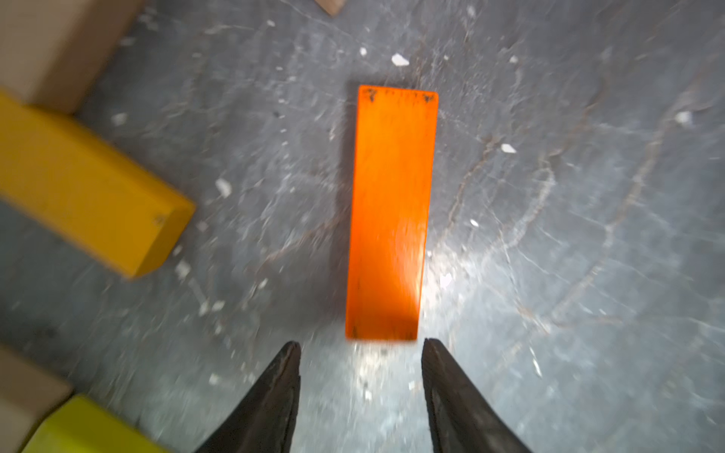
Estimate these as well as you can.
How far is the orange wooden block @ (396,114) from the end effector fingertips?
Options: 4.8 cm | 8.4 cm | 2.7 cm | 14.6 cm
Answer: 8.4 cm
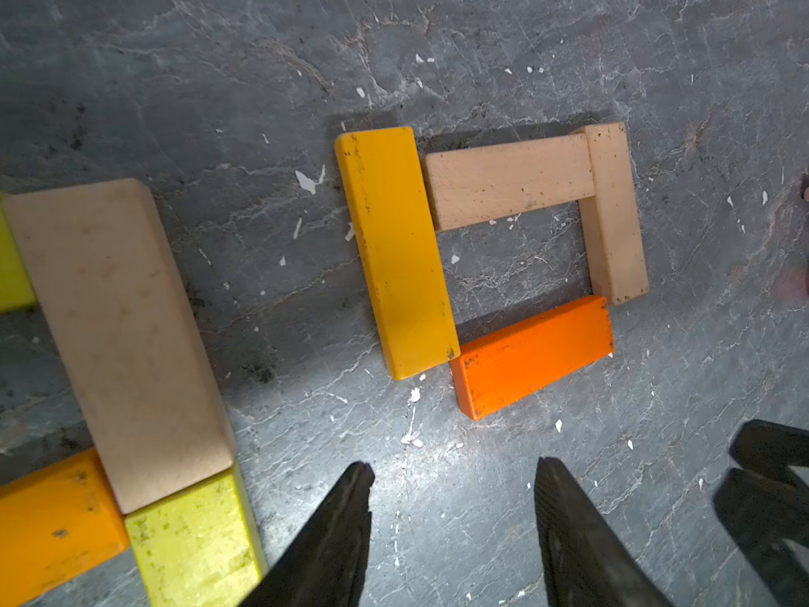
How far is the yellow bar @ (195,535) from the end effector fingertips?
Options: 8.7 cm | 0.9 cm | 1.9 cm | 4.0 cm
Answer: 8.7 cm
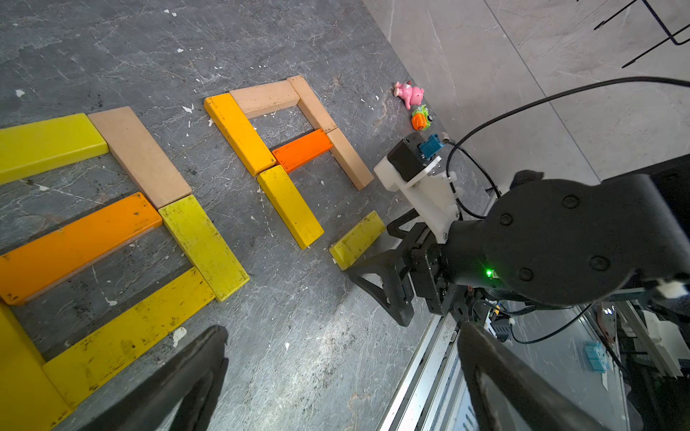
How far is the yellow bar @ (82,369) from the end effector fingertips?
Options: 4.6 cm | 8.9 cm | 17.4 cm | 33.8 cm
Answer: 17.4 cm
